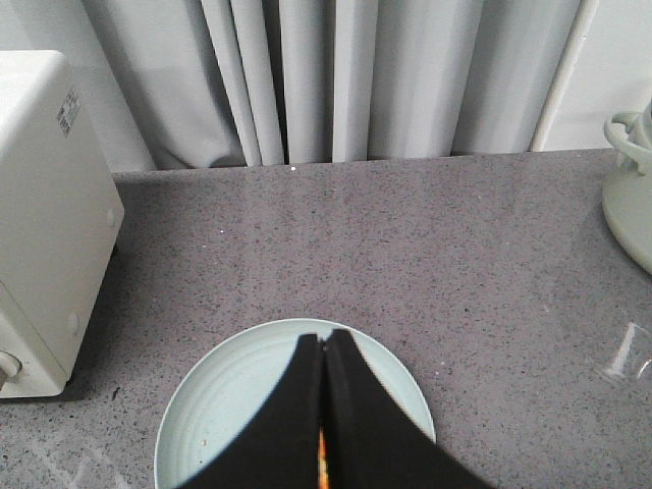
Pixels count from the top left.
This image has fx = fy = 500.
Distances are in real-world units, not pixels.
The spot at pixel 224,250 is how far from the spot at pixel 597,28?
46.9 centimetres

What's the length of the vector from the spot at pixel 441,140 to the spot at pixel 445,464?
61.1 centimetres

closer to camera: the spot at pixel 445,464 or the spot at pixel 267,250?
the spot at pixel 445,464

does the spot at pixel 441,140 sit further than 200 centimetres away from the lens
no

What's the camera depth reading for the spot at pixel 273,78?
57.8 centimetres

